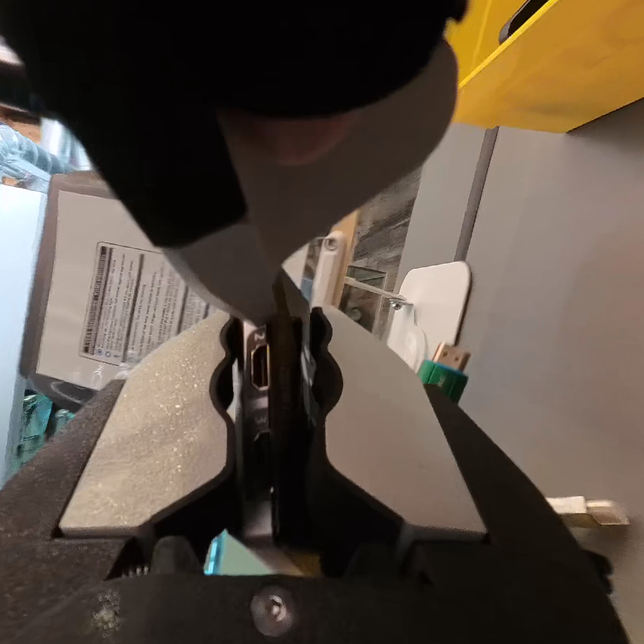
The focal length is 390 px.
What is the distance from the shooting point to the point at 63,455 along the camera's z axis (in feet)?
0.220

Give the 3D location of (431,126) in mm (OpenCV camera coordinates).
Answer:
(19, -34, 73)

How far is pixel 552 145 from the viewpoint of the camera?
1.046ft

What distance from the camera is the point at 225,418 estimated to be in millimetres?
80

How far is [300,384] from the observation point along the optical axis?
10.8cm

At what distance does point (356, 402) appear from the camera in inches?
3.49

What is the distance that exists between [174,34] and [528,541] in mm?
83

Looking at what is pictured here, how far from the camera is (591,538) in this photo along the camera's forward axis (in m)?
0.215

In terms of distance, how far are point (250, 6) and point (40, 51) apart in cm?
1.9

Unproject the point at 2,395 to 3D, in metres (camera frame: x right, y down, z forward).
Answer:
(-2.202, 0.515, 2.383)

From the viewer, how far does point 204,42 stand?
0.038 meters

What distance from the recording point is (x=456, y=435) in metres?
0.083

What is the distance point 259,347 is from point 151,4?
8.2cm

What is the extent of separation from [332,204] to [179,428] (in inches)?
2.14

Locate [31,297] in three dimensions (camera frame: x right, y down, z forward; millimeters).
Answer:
(-333, -26, 405)

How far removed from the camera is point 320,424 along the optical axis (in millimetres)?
81
